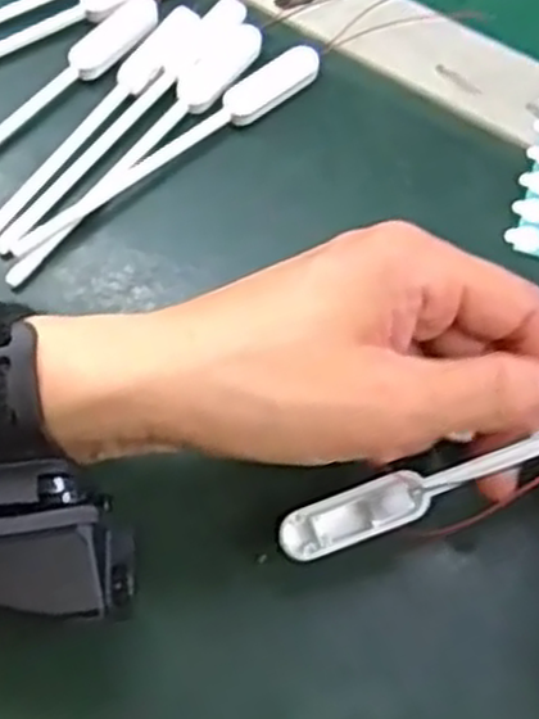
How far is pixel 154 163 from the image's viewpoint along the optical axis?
371 millimetres

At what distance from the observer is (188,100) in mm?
378

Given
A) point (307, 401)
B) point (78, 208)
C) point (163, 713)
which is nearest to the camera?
point (307, 401)

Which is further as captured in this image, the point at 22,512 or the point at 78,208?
the point at 78,208

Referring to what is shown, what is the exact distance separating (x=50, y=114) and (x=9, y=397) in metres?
0.169

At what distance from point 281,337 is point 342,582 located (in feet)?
0.347

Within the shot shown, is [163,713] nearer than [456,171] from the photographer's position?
Yes

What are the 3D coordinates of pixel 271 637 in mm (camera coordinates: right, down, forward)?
(0, 86, 314)

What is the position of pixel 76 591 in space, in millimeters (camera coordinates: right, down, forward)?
(-51, 60, 261)

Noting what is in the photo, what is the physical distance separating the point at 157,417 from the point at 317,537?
72mm

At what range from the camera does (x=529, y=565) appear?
32.2cm

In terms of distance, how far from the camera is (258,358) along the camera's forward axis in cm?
24.9

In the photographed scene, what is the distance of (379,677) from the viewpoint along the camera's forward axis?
12.21 inches

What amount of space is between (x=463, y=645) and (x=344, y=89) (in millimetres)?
214

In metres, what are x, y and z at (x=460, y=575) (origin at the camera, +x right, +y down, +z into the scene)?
(0.061, 0.068, 0.321)

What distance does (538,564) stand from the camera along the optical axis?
0.322 m

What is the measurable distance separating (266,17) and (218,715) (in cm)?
27.2

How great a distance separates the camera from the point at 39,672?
0.309 m

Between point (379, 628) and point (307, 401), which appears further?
point (379, 628)

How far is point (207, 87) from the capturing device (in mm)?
378

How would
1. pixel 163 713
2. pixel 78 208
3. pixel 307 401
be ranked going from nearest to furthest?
pixel 307 401 → pixel 163 713 → pixel 78 208

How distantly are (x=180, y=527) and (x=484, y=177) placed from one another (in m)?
0.175

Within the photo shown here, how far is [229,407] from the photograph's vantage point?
0.822 feet
